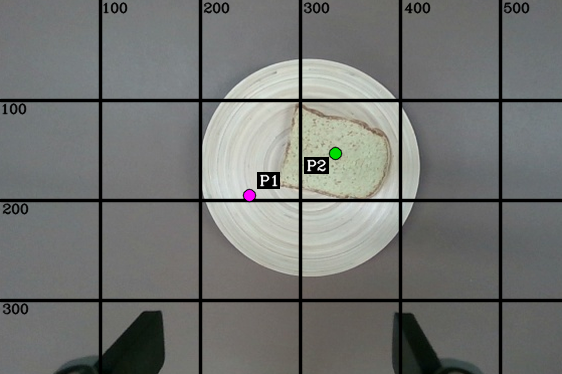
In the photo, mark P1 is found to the left of the gripper.
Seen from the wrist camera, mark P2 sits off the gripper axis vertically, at 77 millimeters up.
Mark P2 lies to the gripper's right.
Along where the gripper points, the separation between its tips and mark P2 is 383 millimeters.
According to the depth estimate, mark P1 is 567 millimeters from the camera.
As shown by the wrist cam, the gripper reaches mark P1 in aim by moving up.
